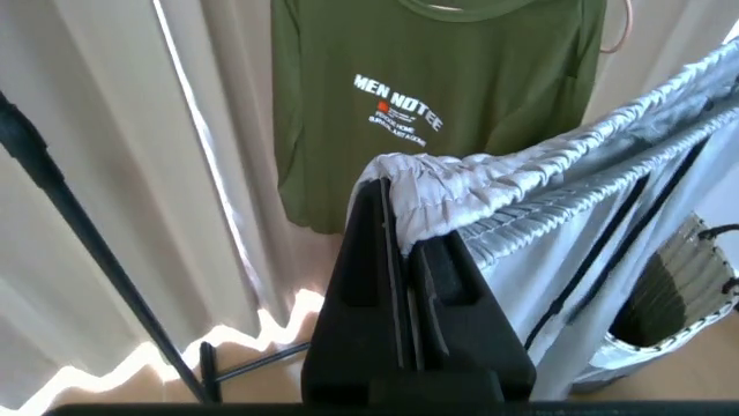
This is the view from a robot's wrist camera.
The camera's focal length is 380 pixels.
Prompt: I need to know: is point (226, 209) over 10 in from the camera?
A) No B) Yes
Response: B) Yes

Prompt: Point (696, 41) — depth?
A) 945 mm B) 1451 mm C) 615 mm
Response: A) 945 mm

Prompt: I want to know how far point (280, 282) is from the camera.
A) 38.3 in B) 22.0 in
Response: A) 38.3 in

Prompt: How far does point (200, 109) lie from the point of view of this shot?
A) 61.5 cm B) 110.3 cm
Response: A) 61.5 cm

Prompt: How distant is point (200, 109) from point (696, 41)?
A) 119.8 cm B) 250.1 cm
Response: A) 119.8 cm

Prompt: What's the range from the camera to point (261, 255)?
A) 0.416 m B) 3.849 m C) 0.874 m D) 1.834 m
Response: C) 0.874 m

